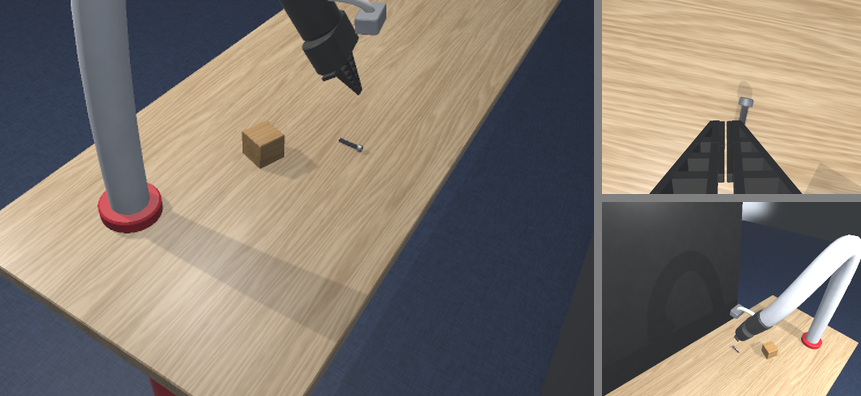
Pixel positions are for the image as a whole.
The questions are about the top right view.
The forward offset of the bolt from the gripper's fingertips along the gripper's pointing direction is 8.7cm.
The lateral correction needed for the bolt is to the right.
